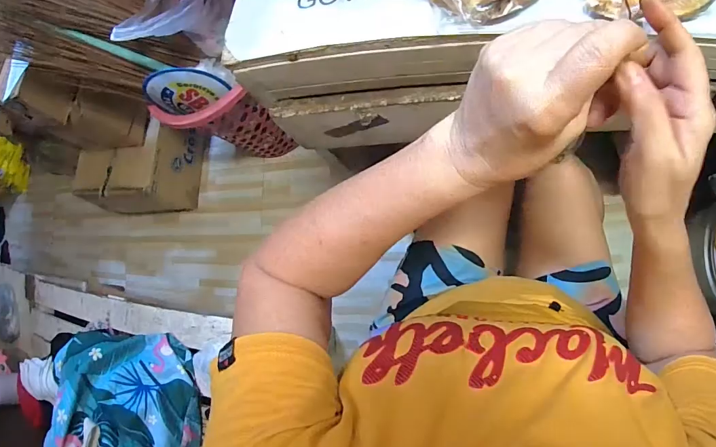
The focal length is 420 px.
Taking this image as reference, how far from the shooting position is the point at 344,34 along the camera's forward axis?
0.317 metres

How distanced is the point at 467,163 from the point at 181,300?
4.088 ft

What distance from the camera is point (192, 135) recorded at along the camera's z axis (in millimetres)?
1179

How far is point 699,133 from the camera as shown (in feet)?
0.517

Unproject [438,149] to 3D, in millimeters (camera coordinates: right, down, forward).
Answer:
(48, -44, 244)

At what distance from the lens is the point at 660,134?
0.171 meters

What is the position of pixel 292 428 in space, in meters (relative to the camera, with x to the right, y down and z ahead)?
(-0.046, 0.118, 0.222)

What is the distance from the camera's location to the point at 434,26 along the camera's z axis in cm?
29.1

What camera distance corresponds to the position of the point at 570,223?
496mm

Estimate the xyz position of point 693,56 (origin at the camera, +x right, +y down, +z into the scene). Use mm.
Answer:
(171, -87, 152)

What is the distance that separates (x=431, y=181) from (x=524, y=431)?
0.163 meters

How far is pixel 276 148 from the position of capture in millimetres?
1102

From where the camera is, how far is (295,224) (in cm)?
32.5

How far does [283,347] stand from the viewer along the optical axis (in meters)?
0.274

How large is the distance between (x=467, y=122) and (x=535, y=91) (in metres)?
0.056
